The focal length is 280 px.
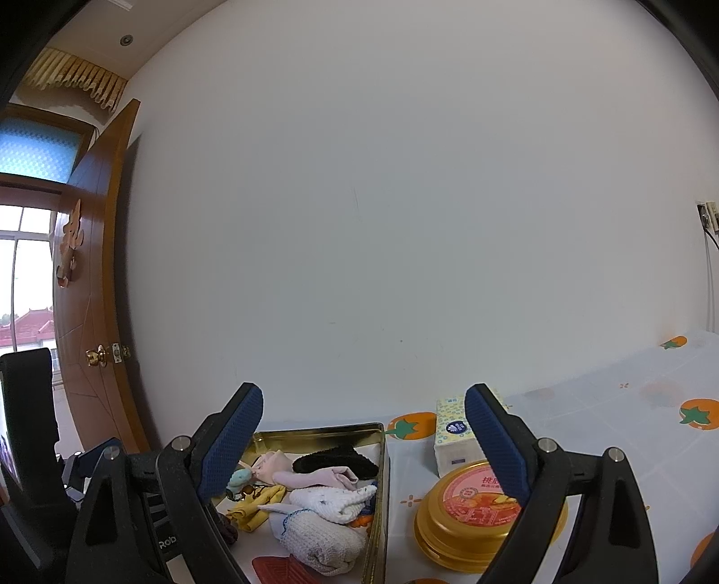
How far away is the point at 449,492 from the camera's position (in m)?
0.168

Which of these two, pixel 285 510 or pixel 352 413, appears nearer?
pixel 285 510

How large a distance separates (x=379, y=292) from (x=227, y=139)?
50.6cm

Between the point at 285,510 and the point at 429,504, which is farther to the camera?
the point at 285,510

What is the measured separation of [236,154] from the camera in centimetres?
50.3

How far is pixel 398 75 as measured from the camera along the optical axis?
399mm

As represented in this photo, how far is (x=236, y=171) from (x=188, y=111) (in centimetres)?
34.7

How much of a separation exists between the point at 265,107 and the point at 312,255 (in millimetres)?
378

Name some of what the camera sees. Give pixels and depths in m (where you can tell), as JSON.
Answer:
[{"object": "white knitted sock", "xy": [333, 502], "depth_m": 0.180}, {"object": "tablecloth", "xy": [628, 404]}, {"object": "tissue pack", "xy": [456, 435], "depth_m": 0.258}, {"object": "round gold tin", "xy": [472, 516], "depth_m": 0.133}, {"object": "black cloth", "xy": [333, 461]}, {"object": "gold metal tray", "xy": [383, 477], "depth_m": 0.216}]

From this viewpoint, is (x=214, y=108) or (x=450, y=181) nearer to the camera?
(x=450, y=181)

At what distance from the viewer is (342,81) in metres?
0.425

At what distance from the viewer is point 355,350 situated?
479mm

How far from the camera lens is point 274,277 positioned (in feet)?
1.652

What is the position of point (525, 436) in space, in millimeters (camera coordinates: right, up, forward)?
(47, -37, 63)

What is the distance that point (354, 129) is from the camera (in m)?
0.438

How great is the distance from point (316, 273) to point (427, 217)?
0.215 m

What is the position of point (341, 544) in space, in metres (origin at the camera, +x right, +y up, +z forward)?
(-0.013, -0.164, 0.140)

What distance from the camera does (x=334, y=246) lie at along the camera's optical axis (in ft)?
1.546
